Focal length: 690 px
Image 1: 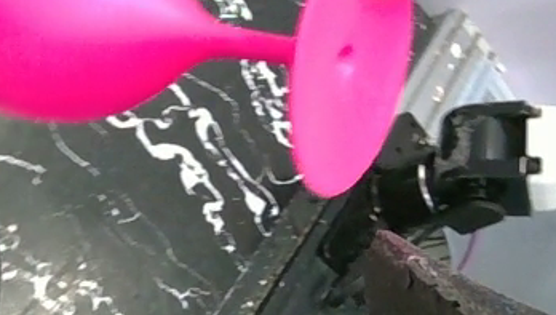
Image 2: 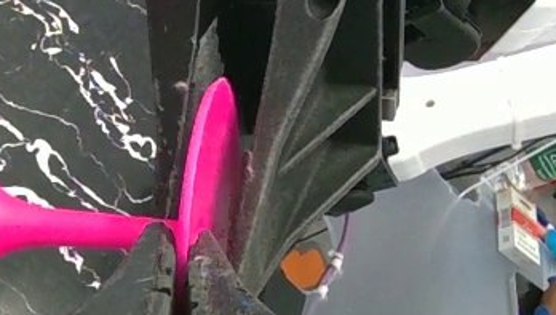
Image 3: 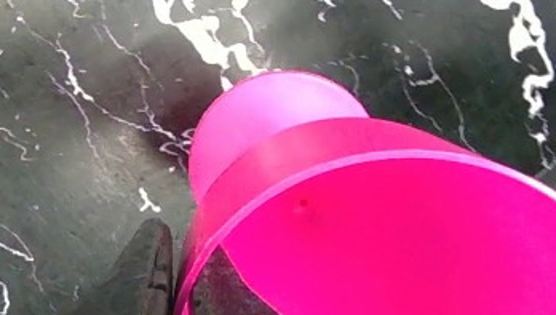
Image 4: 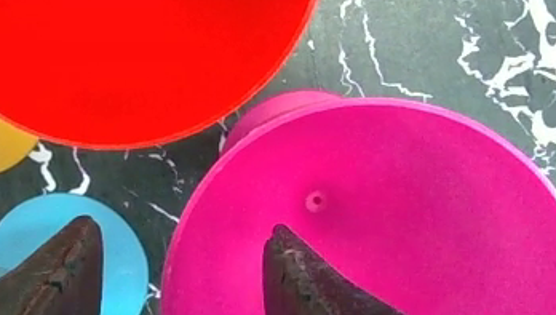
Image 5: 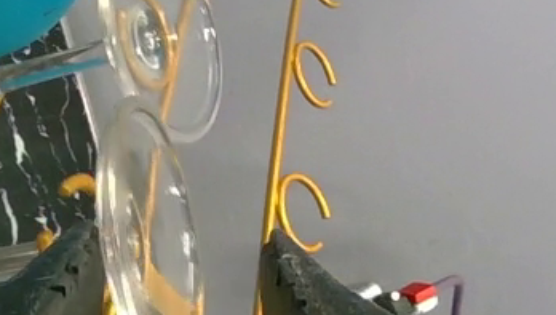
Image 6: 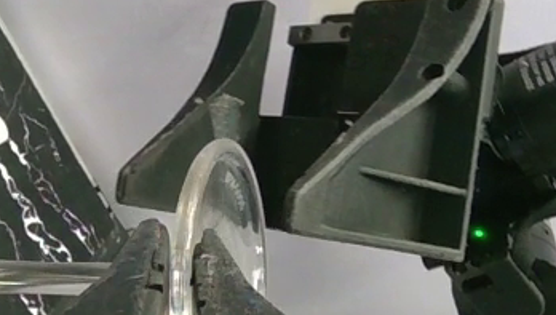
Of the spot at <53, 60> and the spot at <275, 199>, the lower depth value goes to the spot at <275, 199>.
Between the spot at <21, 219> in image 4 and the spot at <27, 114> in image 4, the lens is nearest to the spot at <27, 114> in image 4.
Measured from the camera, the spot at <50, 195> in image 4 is 295 millimetres away.
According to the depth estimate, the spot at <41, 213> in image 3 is 322 millimetres from the camera.
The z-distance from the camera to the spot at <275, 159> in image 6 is 304 millimetres.
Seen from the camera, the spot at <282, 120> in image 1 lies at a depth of 586 millimetres.
